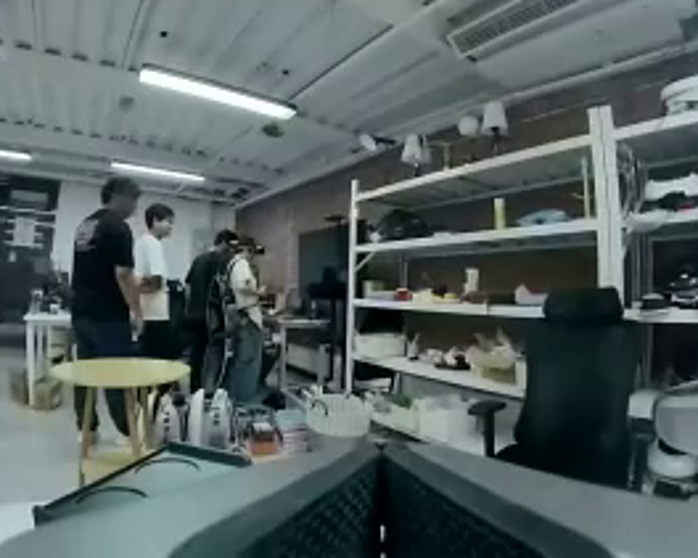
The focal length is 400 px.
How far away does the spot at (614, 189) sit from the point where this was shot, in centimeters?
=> 157.1 centimeters.
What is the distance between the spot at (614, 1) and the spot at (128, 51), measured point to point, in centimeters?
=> 340.4 centimeters.
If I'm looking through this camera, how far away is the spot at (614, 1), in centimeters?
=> 154.0 centimeters.
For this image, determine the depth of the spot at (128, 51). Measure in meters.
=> 2.727 meters.
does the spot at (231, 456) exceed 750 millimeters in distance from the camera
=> Nope.
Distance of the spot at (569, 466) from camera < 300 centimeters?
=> Yep.
